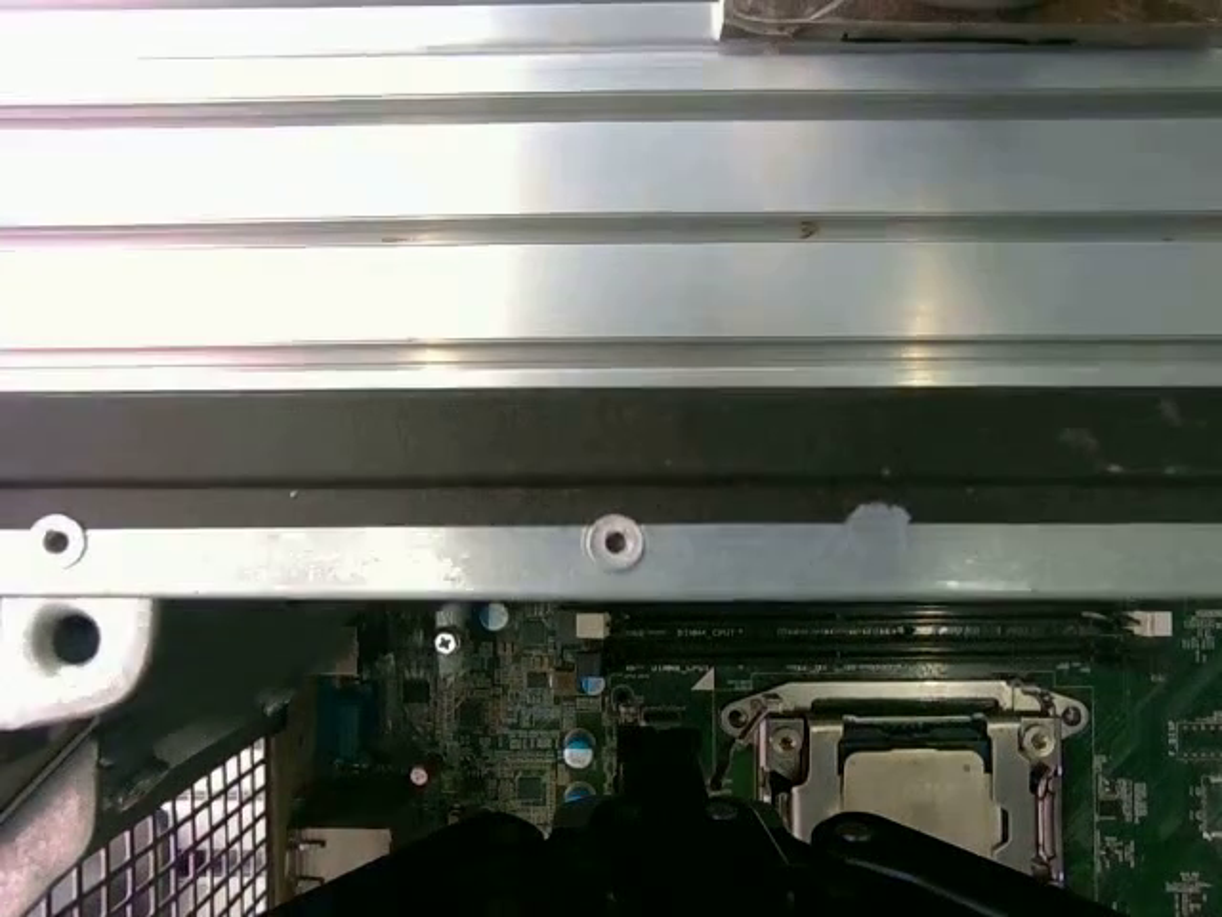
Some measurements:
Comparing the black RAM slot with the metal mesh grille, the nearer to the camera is the metal mesh grille.
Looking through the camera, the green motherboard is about 8 inches away.
